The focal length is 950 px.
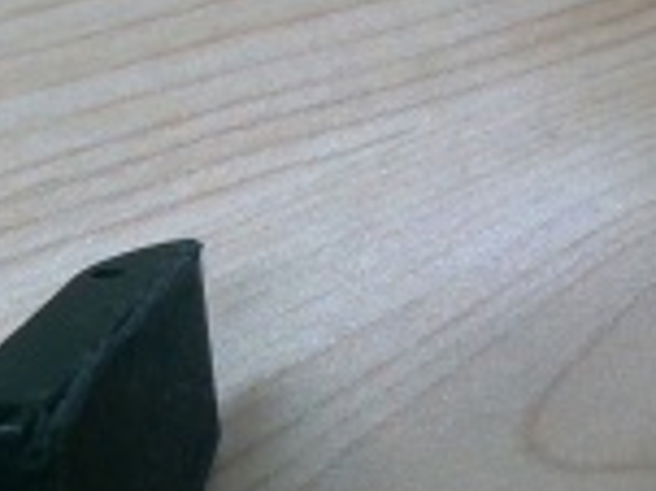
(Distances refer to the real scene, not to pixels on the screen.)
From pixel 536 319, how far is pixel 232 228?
3.8cm

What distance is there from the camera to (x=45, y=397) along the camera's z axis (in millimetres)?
65

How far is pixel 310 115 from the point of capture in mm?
125

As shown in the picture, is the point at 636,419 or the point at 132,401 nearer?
the point at 132,401

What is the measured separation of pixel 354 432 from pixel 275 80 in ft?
0.164

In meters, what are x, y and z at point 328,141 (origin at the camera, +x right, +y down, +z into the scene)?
(0.000, -0.013, 0.122)

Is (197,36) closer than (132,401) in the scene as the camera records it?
No

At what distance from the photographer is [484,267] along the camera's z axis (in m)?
0.110

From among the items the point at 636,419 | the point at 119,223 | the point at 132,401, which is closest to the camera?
the point at 132,401

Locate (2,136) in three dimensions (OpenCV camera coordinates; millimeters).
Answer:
(-40, -13, 129)

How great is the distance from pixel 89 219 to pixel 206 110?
0.067 feet

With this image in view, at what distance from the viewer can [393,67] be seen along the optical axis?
127mm

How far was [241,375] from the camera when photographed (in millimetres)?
107

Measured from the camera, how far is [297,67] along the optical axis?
0.129m

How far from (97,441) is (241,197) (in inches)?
2.17

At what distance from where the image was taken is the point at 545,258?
110 millimetres

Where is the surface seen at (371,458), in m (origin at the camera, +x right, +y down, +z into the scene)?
(0.005, 0.023, 0.100)

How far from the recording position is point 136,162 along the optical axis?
0.124 meters

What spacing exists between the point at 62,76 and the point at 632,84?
7.5cm

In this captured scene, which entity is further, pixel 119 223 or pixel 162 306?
pixel 119 223

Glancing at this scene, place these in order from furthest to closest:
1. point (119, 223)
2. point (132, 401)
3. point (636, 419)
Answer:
point (119, 223), point (636, 419), point (132, 401)

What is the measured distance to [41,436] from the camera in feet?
0.206

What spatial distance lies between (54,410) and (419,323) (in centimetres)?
5.1
